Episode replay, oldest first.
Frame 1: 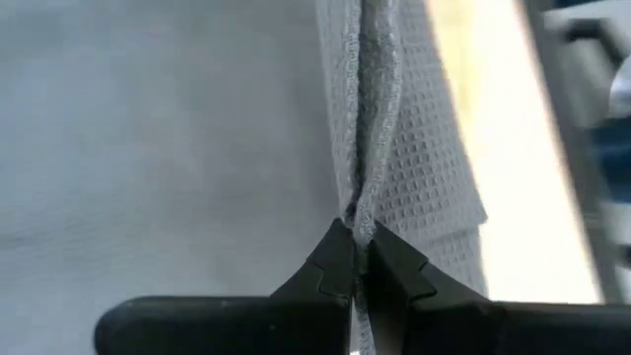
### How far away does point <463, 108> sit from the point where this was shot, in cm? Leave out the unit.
20.0

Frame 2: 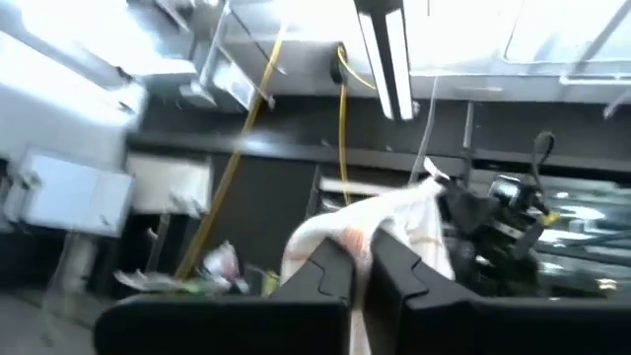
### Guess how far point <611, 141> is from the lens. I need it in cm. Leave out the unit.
289.2

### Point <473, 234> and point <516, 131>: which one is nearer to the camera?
point <473, 234>

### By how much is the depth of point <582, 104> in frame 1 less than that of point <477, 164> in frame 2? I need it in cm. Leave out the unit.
287.5

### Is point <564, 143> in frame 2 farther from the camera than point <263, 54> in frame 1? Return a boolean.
true

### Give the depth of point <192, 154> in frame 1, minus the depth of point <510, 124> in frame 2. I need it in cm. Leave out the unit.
-294.1

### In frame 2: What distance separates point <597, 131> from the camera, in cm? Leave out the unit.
294.2

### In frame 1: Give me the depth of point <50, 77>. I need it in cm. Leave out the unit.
20.5

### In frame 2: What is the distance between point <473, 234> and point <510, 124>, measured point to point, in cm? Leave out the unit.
328.1

